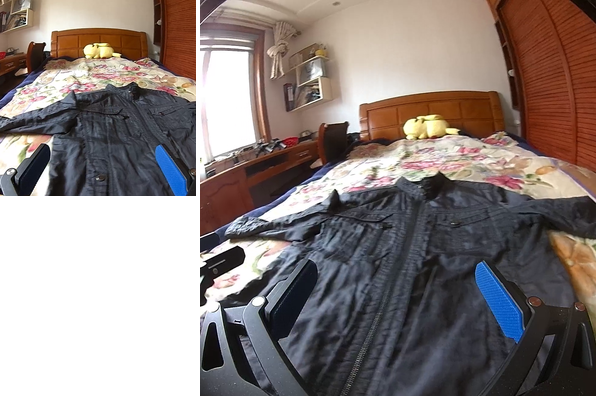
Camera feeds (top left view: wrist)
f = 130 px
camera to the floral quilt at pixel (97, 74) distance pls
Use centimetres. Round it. 100
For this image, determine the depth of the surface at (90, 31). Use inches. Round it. 64
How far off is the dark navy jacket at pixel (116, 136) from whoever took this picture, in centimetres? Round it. 30
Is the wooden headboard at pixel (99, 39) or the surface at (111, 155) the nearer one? surface at (111, 155)
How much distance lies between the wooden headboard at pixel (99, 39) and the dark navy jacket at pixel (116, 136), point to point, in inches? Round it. 65
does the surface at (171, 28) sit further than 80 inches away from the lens Nope.
